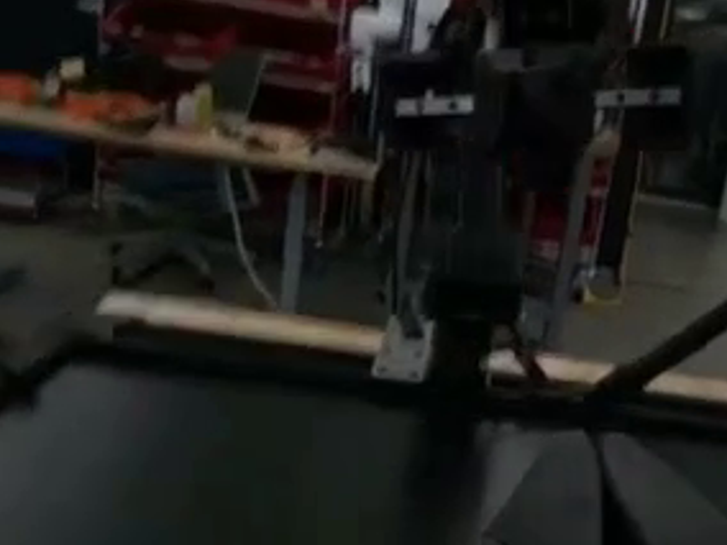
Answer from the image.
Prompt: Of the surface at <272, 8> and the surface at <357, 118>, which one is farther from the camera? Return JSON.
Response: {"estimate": "surface at <272, 8>"}

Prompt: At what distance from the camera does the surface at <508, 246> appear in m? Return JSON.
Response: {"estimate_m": 0.78}

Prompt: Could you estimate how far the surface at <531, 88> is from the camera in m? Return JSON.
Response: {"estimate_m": 0.45}

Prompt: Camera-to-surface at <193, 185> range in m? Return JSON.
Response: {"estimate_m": 4.03}

